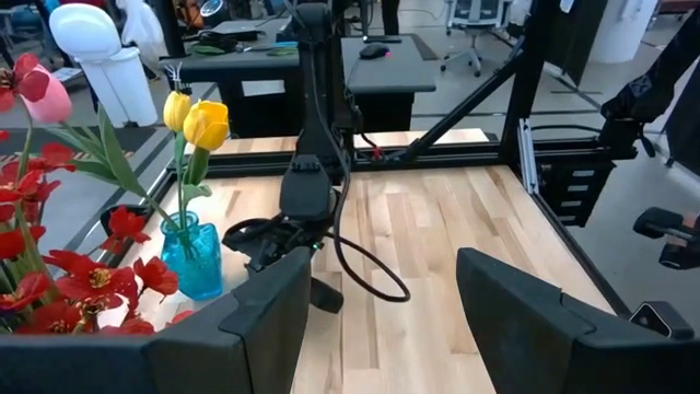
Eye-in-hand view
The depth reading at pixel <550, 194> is 79.3 centimetres.
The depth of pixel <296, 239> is 43.3 centimetres.
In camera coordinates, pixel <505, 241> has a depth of 57.4 centimetres.
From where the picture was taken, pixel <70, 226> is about 193.5 centimetres away.
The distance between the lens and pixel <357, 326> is 45.7 centimetres.
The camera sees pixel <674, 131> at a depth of 235.7 centimetres.
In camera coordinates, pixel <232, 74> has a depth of 96.2 centimetres.
